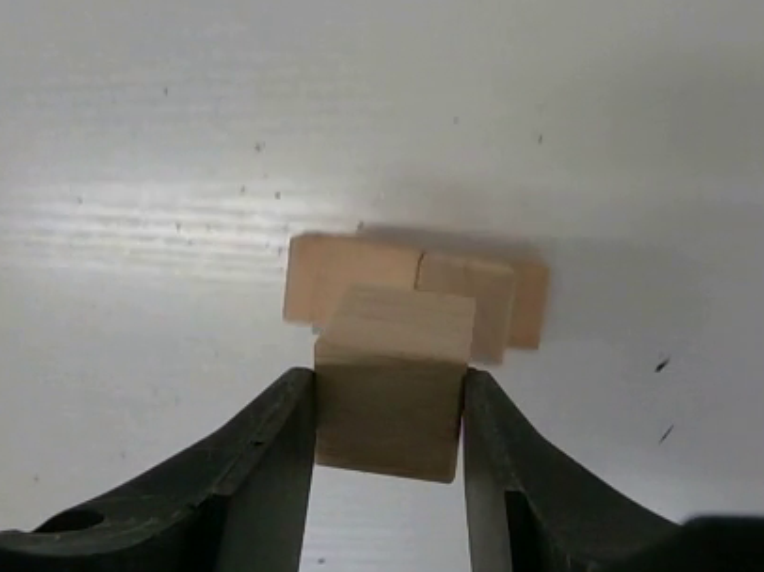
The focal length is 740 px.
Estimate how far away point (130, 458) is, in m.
0.283
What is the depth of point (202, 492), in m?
0.084
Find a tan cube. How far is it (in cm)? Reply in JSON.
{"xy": [390, 354], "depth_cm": 14.3}
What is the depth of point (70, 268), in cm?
27.4
